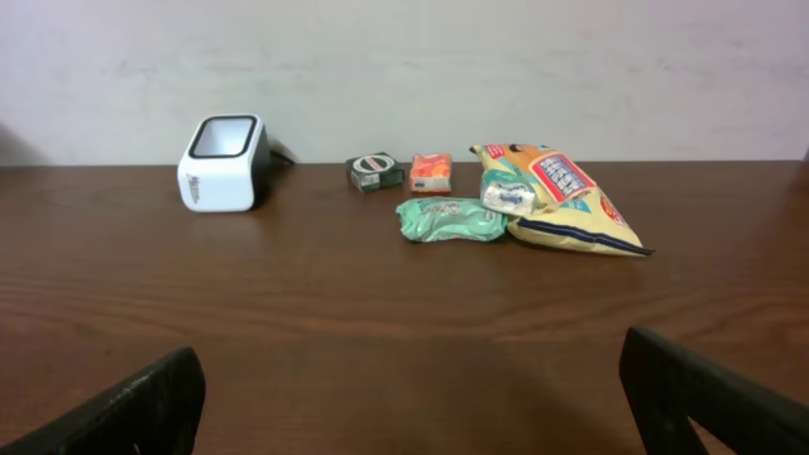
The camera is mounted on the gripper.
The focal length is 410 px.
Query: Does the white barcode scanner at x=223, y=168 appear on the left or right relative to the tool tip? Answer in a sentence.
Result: The side of the gripper that the white barcode scanner at x=223, y=168 is on is the left.
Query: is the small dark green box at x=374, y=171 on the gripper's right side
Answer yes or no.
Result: No
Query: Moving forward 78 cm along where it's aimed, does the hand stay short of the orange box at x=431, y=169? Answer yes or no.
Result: No
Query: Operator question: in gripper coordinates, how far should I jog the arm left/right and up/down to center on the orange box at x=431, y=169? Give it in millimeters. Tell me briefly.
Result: Move the gripper 35 mm right and 76 mm down.
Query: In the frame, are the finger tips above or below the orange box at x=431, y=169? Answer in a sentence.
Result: In the frame, the finger tips are below the orange box at x=431, y=169.
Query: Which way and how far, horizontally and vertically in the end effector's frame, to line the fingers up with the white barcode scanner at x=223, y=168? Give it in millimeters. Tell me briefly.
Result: Move the gripper 205 mm left and 63 mm down.
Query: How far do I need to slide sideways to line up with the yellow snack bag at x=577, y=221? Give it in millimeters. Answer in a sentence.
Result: I need to move sideways to line up with the yellow snack bag at x=577, y=221, and the move is 161 mm right.
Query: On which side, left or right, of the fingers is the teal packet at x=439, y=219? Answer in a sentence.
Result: To line up with the teal packet at x=439, y=219, the gripper must shift right.
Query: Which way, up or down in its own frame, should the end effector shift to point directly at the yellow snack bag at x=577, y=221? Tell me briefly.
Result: Go down.
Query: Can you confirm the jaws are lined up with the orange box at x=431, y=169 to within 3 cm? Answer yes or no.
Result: No
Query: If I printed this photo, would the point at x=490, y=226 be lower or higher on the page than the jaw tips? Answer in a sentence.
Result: In the photo, the point at x=490, y=226 appears higher than the jaw tips.
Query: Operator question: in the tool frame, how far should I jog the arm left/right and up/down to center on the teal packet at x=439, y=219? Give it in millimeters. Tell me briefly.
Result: Move 37 mm right and 95 mm down.
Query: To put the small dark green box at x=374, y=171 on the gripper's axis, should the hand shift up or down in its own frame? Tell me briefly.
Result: You'd move down.
